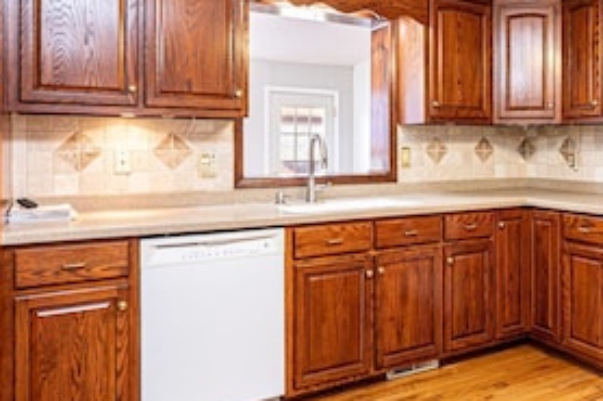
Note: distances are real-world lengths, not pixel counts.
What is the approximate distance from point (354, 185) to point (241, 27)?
1136 millimetres

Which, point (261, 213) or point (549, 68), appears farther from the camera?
point (549, 68)

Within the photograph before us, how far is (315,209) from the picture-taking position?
3011 mm

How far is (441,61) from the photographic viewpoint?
11.4 ft

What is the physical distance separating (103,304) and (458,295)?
1.73 meters

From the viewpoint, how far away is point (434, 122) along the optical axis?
11.6 feet

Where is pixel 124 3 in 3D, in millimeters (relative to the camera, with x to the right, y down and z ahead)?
(-743, -865, 2770)

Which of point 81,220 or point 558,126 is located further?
point 558,126

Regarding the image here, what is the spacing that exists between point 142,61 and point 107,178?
0.59 metres

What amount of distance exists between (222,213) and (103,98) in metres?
0.70

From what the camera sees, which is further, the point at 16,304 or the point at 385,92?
the point at 385,92

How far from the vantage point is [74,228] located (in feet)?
8.22

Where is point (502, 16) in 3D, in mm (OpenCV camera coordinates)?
(1242, -1141, 3575)

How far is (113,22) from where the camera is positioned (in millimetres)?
2766

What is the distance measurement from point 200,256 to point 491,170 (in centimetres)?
224

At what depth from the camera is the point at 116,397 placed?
2628 millimetres

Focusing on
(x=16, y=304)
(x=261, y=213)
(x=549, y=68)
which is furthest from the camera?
(x=549, y=68)

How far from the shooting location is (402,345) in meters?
3.15

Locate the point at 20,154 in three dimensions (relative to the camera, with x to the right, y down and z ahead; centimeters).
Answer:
(-118, -21, 291)

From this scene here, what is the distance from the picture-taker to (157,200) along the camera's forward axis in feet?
10.3

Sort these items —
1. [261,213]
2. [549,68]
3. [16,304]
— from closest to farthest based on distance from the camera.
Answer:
1. [16,304]
2. [261,213]
3. [549,68]

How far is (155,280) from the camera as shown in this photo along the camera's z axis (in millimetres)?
2621

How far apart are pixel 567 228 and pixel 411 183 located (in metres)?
1.01
